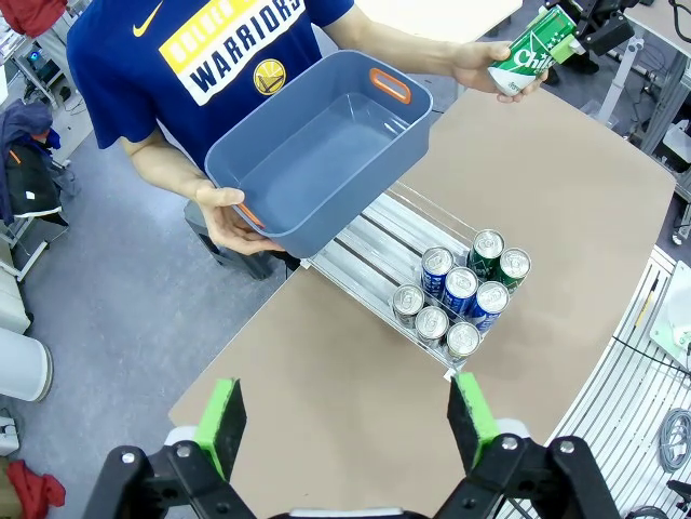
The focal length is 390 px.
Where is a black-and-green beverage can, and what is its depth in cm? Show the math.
Location: (488, 243)
Edges: (471, 249), (498, 259)
Size in the image = √((498 − 471)² + (259 − 249)²) = 29 px
True size ≈ 4.6 cm
Depth = focal length × true size / size in the image = 390 × 4.6 / 29 = 61.9 cm
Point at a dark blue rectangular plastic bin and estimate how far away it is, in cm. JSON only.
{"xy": [327, 145], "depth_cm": 58.8}
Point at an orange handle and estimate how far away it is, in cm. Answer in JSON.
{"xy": [404, 96], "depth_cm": 52.4}
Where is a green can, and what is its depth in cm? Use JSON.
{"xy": [547, 42], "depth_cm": 35.2}
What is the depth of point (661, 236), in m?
1.540
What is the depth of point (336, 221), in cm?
49.1
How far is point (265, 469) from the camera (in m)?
0.656
